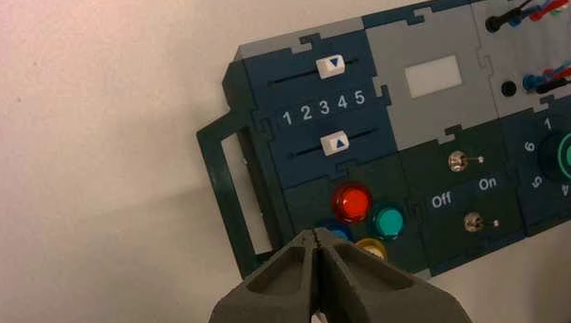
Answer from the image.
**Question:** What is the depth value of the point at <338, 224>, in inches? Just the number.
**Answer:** 12.3

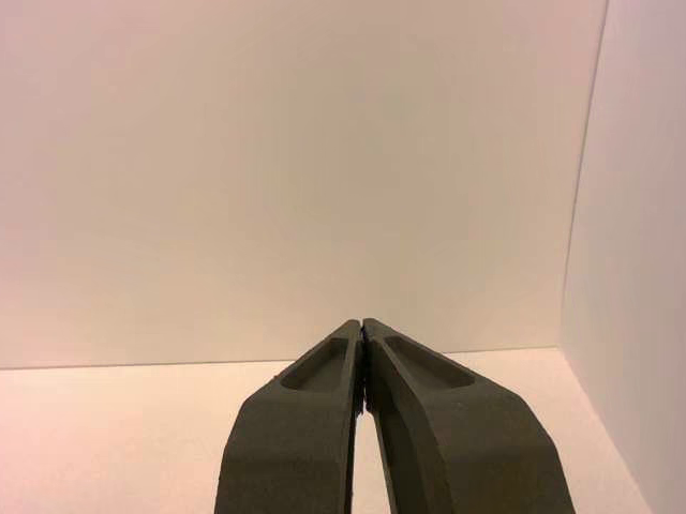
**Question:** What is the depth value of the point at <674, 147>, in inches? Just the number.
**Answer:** 16.3

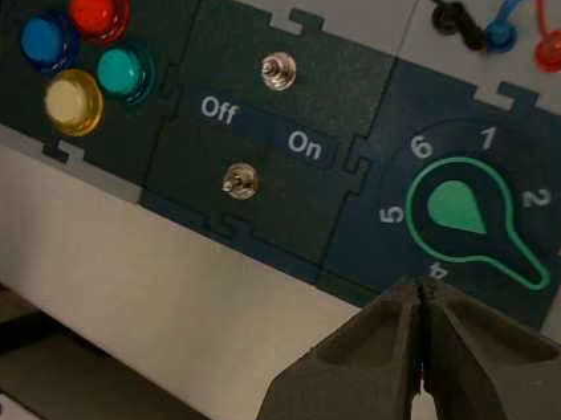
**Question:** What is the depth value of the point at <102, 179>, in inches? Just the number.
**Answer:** 12.1

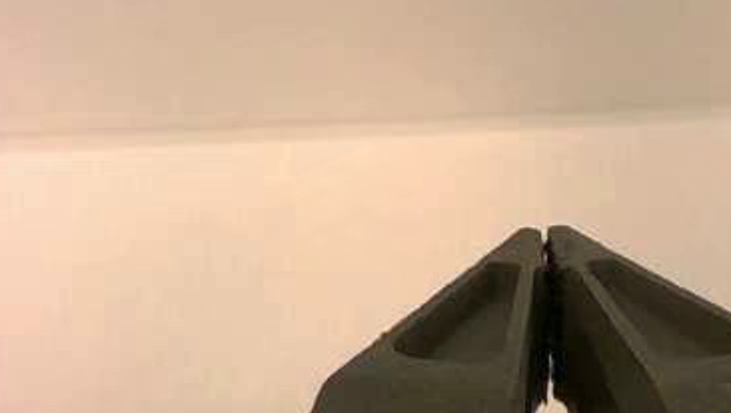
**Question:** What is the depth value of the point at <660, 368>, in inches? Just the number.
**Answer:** 3.3

